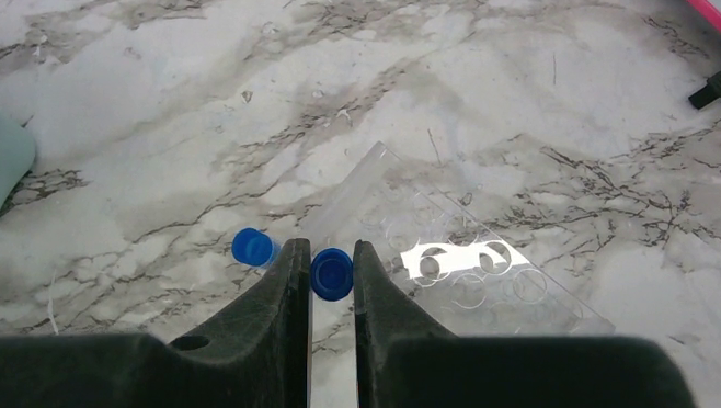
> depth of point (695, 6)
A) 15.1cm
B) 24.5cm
B
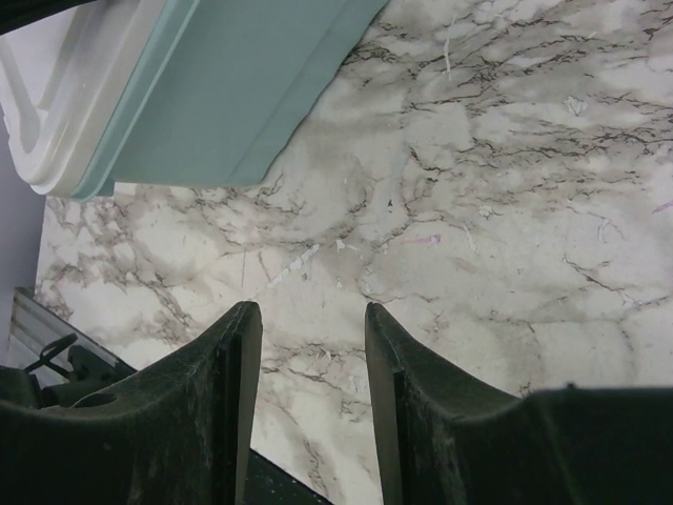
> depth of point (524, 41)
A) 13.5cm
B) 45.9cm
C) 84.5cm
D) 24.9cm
D
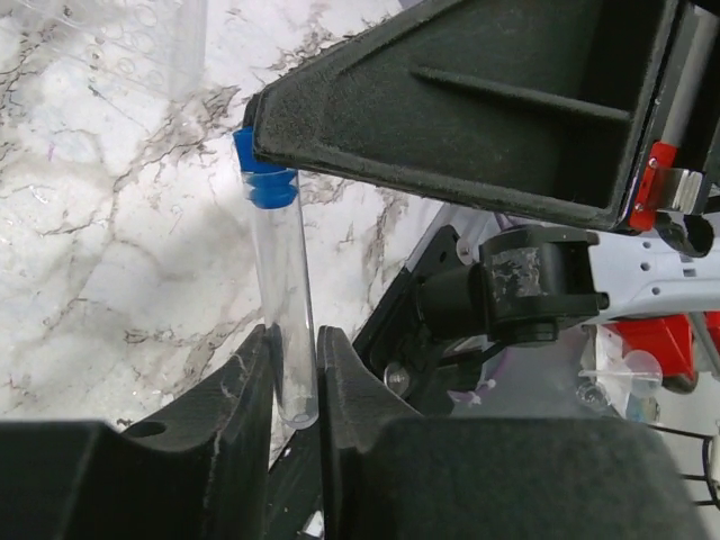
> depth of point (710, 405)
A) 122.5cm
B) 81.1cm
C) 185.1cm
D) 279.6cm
A
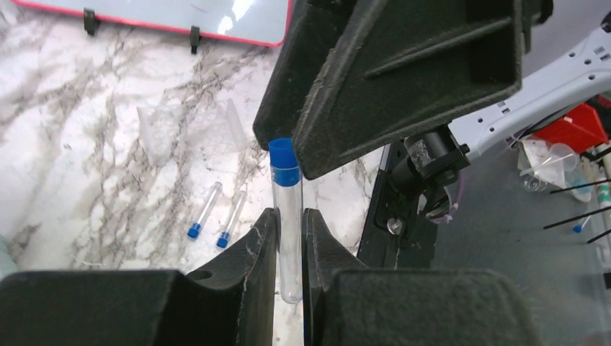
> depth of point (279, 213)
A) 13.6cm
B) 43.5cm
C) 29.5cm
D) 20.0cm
A
